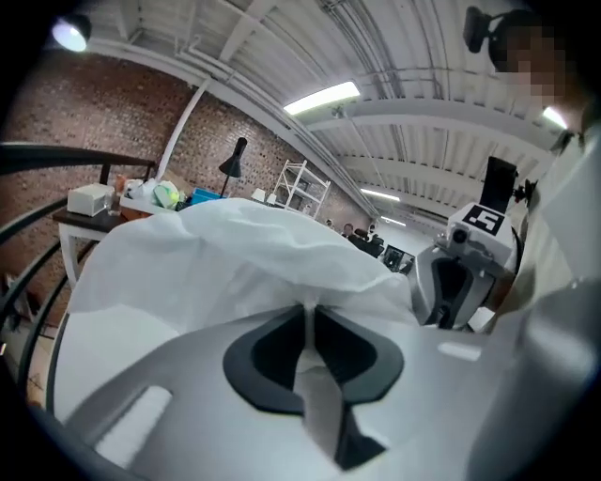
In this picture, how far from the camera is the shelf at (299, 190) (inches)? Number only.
109.2
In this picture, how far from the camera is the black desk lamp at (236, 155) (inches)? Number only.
23.6
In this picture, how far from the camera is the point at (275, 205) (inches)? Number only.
126.4
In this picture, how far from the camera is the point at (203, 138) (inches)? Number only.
70.3
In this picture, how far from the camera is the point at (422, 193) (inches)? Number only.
130.7
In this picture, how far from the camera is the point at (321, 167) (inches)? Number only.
145.8
